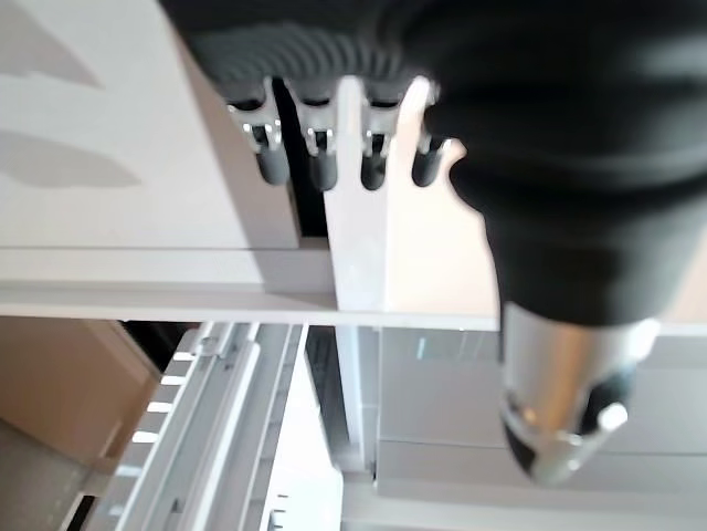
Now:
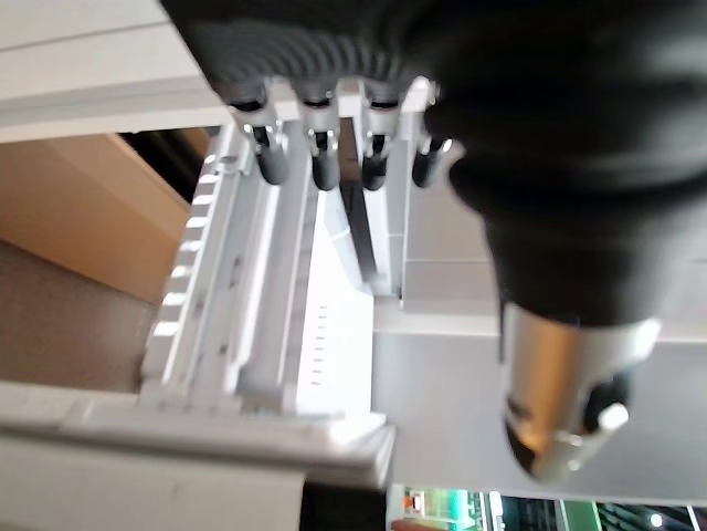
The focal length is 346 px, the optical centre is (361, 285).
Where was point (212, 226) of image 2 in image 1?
[176, 413]
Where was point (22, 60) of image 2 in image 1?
[33, 253]
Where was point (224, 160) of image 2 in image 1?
[204, 342]
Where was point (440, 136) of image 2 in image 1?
on the gripper
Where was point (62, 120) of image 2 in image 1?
[53, 305]
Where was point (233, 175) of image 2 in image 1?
[210, 357]
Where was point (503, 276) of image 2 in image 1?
on the gripper
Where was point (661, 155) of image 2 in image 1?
on the gripper
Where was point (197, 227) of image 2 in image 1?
[160, 412]
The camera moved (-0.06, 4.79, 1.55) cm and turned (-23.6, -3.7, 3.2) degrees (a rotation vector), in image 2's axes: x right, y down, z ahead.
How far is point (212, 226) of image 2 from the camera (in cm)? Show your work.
In image 1: (176, 413)
Lens distortion: small
With the camera's turn undone = (176, 413) rotated by (23.6, 3.7, -3.2) degrees = (218, 272)
Shift in y = 272 − 226 = 46 px
Pixels from centre = 272 − 285 = -13 px
Depth = (focal length × move down − pixels from centre × move ahead) ÷ shift = (346 × 4.79 − (-13) × 1.55) ÷ 46 = (1657.34 − (-20.15)) ÷ 46 = 1677.49 ÷ 46 = 36.5 cm
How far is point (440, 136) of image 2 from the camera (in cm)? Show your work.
In image 1: it moves with the camera, so can't triangulate
Depth by eye ≈ 6.9 cm
